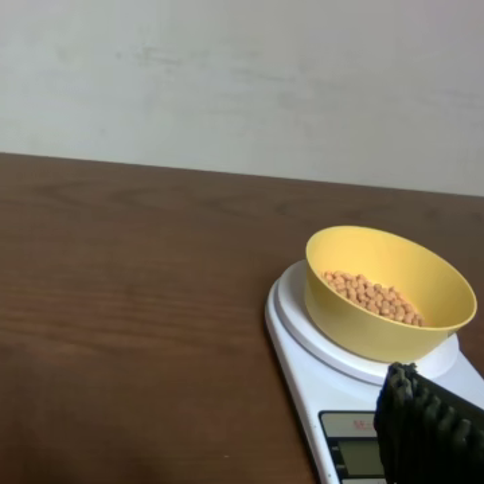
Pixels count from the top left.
<question>Align with the white scale at 334,378: left or right?</question>
<answer>right</answer>
<question>Sideways distance, fingertips to the pale-yellow bowl at 363,250 in m?</question>
<answer>right by 0.152</answer>
